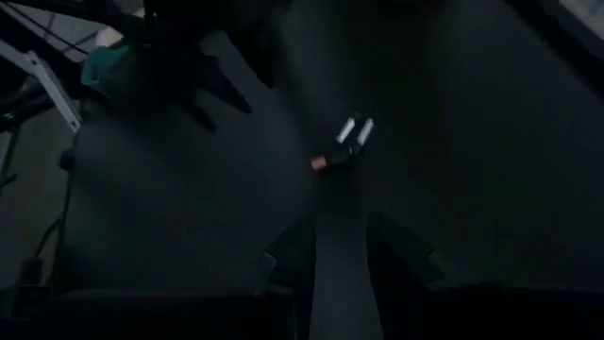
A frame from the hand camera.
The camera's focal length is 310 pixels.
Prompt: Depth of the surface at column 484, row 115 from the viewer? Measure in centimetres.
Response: Around 33.7 centimetres.

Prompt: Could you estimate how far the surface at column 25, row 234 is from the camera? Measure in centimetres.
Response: Around 49.7 centimetres.

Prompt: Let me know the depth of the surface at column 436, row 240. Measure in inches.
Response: Around 11.8 inches.

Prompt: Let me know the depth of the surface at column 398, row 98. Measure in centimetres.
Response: Around 38.0 centimetres.

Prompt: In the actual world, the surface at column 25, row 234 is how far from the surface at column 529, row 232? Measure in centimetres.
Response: Around 70.3 centimetres.

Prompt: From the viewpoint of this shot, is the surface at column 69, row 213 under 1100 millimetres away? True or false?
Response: True.

